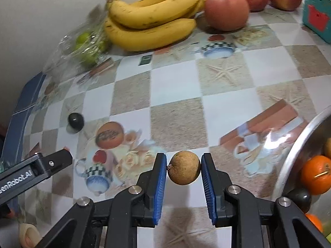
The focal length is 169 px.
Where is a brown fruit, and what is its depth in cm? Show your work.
Location: (183, 167)
Edge pixels: (176, 184), (192, 152)
Size in the image = sqrt((192 - 176)^2 + (184 - 152)^2) = 36 px
Actual size: about 2.7 cm
Depth = focal length * actual size / size in the image = 169 * 2.7 / 36 = 12.7 cm
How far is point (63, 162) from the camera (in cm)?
13.2
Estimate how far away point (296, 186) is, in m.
0.12
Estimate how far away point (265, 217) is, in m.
0.07
